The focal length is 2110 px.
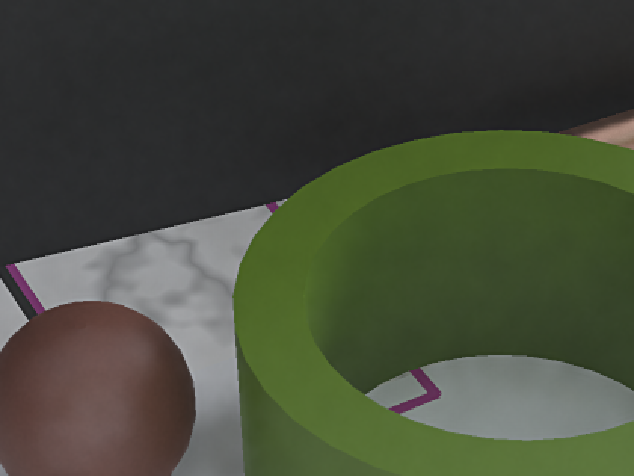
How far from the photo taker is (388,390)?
43.2 centimetres

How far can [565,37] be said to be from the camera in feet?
1.59

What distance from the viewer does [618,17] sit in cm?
48.5

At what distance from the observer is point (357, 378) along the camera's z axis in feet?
1.40

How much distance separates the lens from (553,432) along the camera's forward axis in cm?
42.0

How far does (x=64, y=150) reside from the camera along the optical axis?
45.4 cm

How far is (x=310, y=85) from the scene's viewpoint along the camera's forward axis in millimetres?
467

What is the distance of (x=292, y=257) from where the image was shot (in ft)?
1.28
